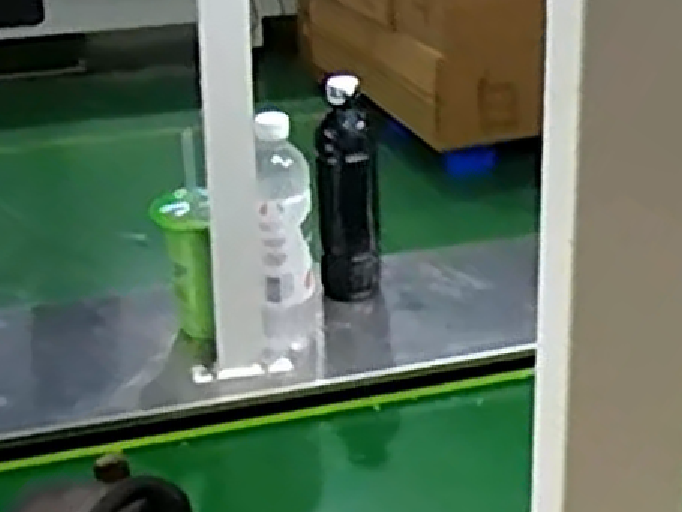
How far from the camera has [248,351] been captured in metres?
1.052

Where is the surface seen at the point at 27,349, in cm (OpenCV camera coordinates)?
(-32.0, 9.5, 116.9)

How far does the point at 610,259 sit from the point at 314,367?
2.548 ft

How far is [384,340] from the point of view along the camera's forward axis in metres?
1.082

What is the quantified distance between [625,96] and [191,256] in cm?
81.4

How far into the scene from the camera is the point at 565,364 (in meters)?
0.307

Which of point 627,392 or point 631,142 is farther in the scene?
point 627,392

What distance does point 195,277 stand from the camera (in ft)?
3.512

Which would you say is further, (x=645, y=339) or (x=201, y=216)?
(x=201, y=216)

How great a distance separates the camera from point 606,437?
12.42 inches

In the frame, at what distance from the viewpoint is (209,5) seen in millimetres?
902

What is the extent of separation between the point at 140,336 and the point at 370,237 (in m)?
0.264

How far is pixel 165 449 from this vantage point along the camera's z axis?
3.238ft

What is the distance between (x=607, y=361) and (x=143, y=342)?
0.931 metres

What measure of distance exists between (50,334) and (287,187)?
337 millimetres

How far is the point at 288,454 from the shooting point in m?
1.001

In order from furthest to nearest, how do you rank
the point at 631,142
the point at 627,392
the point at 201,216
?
the point at 201,216 → the point at 627,392 → the point at 631,142

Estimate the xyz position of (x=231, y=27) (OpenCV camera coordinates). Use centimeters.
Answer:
(-8.9, -18.7, 91.9)

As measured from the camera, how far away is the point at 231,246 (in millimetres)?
1004

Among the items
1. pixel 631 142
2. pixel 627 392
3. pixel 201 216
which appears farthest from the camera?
pixel 201 216

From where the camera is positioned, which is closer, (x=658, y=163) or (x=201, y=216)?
(x=658, y=163)

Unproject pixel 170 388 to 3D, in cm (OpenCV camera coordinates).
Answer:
(-15.8, 12.2, 106.4)

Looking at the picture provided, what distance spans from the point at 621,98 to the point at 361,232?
0.884 meters
